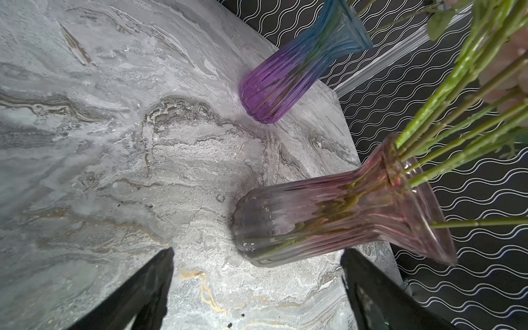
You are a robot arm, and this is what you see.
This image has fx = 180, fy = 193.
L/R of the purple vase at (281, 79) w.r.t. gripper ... right
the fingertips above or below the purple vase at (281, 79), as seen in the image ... below
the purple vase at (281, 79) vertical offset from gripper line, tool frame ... up by 0.05 meters
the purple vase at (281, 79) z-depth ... 0.33 meters
